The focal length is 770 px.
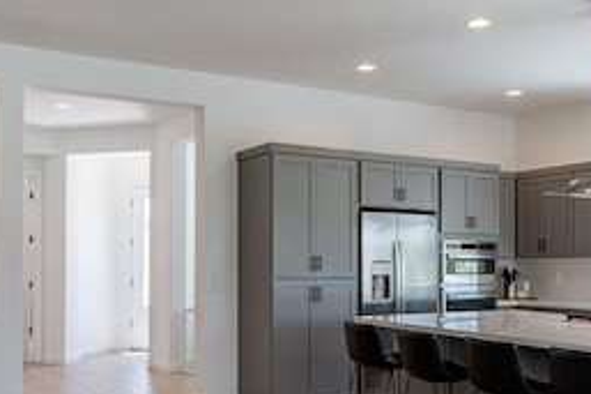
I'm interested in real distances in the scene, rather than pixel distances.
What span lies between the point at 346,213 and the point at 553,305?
2.31 meters

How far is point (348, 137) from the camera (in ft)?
25.4

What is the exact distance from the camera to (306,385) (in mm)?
6557

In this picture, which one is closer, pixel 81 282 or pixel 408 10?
pixel 408 10

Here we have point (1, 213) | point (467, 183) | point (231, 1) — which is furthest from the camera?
point (467, 183)

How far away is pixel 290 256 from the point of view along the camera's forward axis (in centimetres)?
658

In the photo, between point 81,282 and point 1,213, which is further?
point 81,282

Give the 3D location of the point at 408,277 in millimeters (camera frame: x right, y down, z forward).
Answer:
(1071, 763, 7093)

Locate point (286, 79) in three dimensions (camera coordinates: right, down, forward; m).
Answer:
(-0.05, -1.06, 7.24)

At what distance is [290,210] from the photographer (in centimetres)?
660

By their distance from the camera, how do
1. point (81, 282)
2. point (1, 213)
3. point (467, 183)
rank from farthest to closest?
point (81, 282), point (467, 183), point (1, 213)

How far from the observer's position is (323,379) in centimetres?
663

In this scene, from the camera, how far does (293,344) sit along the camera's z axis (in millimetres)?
6516

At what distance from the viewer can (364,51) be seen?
622cm

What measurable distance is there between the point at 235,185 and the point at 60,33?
1948 millimetres

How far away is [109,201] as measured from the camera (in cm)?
1135

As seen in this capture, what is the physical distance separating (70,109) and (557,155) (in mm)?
5352

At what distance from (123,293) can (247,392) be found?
5.09m

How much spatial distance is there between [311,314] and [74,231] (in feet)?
17.1

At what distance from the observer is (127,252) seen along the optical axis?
1144 centimetres

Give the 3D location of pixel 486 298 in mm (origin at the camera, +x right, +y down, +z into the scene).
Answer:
(1948, 1031, 7557)

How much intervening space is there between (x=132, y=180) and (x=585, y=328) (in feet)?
26.6

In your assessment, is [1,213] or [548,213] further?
[548,213]
